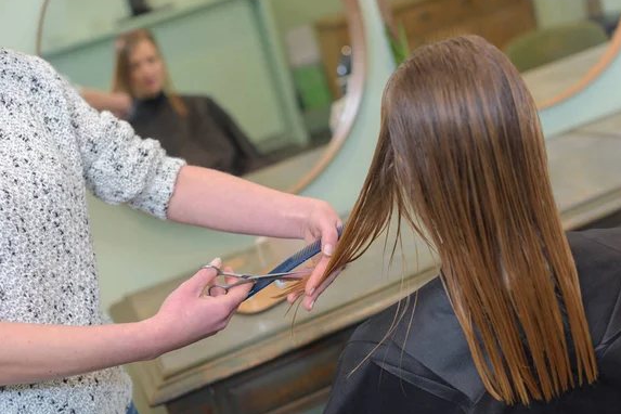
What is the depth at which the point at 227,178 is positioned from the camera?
3.55ft

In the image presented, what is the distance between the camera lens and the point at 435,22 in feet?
5.74

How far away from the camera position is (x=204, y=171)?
1.09 meters

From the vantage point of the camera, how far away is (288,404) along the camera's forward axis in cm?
125

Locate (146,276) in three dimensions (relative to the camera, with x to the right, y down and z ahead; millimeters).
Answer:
(-403, 172, 1648)

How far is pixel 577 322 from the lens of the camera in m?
0.86

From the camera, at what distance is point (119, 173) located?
40.5 inches

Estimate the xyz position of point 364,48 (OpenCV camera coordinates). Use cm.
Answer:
(14, -40, 167)

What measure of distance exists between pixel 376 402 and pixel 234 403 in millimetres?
343

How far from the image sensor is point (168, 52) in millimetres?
1542

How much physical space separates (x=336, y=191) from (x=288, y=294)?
736 mm

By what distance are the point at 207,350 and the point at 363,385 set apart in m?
0.36

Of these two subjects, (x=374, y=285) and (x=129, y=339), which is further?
(x=374, y=285)

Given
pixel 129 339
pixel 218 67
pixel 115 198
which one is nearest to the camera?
pixel 129 339

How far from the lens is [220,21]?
5.16 ft

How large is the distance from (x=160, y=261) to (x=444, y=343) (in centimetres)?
93

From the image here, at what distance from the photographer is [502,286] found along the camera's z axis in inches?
33.6

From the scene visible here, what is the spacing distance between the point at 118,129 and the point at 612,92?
1502 mm

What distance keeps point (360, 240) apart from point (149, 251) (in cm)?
83

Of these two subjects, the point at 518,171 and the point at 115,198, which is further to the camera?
the point at 115,198

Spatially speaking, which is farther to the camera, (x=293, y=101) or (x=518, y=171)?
(x=293, y=101)

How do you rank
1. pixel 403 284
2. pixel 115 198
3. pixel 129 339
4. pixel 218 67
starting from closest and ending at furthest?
pixel 129 339 < pixel 115 198 < pixel 403 284 < pixel 218 67

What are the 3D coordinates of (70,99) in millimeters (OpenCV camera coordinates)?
(-359, -162, 1004)
